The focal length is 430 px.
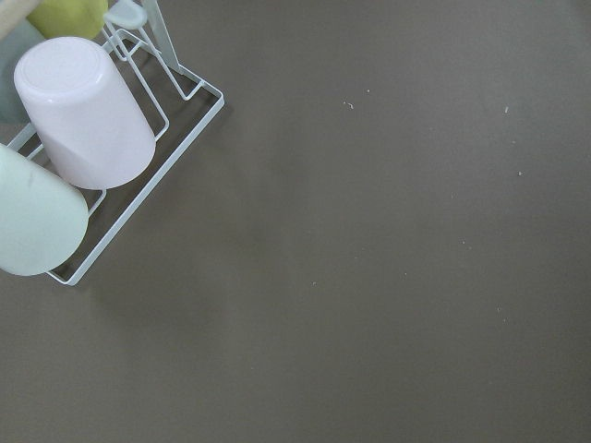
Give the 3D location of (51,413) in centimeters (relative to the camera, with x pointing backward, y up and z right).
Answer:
(-35.2, -15.6, -20.2)

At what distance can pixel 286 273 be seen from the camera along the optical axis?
393 millimetres

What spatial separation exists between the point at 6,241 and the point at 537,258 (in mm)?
435

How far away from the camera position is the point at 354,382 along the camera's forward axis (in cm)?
37.3

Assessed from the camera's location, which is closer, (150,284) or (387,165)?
(150,284)

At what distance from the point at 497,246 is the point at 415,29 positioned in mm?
250

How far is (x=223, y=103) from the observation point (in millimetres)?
430

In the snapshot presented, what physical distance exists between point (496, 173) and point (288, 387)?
0.948 feet

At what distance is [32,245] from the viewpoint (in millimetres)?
276

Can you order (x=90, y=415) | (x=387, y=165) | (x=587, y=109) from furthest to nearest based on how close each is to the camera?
1. (x=587, y=109)
2. (x=387, y=165)
3. (x=90, y=415)

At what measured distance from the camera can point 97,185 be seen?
1.012 ft

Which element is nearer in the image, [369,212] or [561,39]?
[369,212]

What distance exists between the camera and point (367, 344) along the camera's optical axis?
38.1 centimetres

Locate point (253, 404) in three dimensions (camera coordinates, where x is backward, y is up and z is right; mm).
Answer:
(-363, -153, -36)

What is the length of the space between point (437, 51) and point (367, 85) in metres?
0.090

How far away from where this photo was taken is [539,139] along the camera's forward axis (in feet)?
1.455

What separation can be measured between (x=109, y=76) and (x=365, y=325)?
28.1cm

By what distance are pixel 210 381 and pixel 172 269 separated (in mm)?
103

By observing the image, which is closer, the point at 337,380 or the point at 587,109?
the point at 337,380

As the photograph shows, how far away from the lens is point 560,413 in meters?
0.376

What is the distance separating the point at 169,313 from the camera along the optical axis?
0.378 m

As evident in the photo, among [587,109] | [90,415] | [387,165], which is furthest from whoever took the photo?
[587,109]

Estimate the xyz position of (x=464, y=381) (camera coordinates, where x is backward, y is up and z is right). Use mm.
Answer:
(-378, -139, 148)
